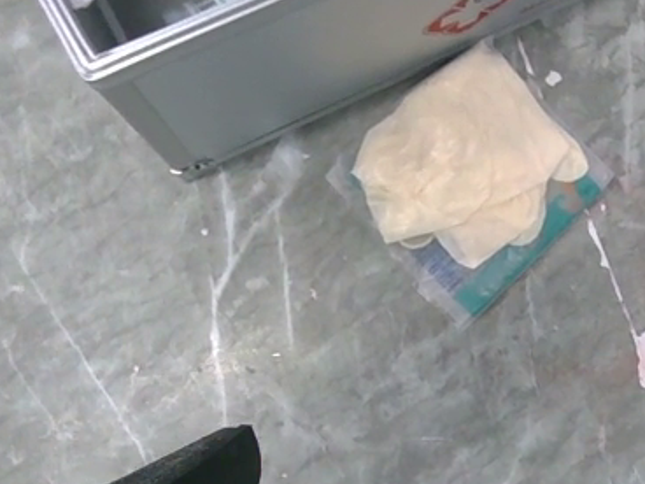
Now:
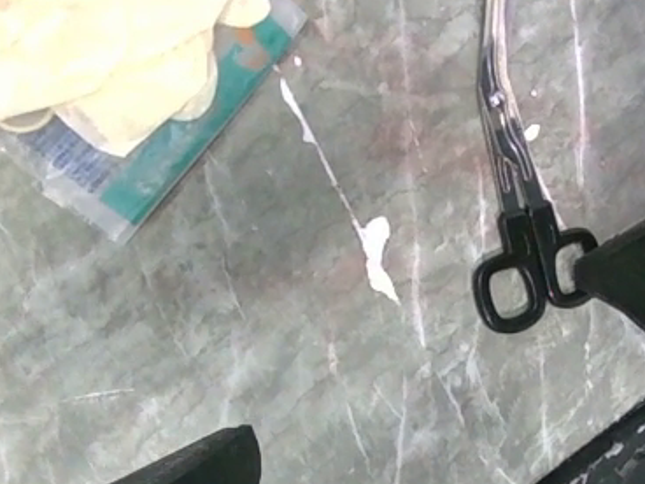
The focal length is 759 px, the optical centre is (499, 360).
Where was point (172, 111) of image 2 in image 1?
[510, 239]
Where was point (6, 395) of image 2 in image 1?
[370, 429]
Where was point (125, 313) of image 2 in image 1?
[456, 381]
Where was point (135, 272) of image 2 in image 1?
[467, 352]
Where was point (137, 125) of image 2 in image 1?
[486, 247]
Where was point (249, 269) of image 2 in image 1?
[548, 359]
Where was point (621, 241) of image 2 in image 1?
moved
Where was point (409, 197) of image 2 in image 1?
out of view
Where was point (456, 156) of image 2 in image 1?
out of view
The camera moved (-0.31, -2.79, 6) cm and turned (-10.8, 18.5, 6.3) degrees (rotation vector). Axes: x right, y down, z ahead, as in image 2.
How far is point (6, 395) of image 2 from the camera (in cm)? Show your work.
In image 1: (370, 429)
Lens distortion: too large to triangulate
Depth: about 22.9 cm
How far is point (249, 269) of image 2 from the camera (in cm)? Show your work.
In image 1: (548, 359)
Lens distortion: small
Corrected for the turn = (548, 359) rotated by (10.8, -18.5, -6.3) degrees = (288, 219)
Disparity in y = 219 - 269 = -50 px
Pixels from centre = 219 - 360 = -141 px
Depth = (focal length * move down - pixels from centre * move ahead) / disparity = (759 * (-2.79) - (-141) * 6) / (-50) = (-2117.61 - (-846)) / (-50) = -1271.61 / (-50) = 25.4 cm
